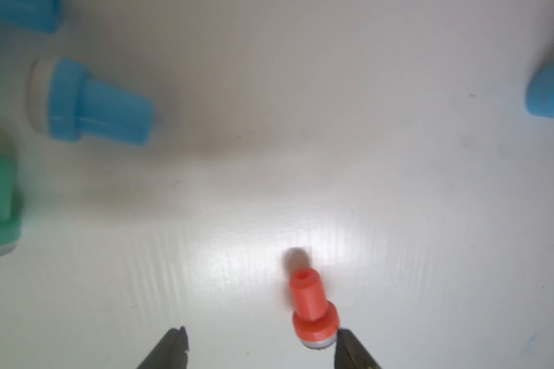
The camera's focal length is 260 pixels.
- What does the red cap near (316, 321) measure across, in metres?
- About 0.022 m.
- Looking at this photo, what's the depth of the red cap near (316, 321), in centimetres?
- I'd estimate 14.2 cm.
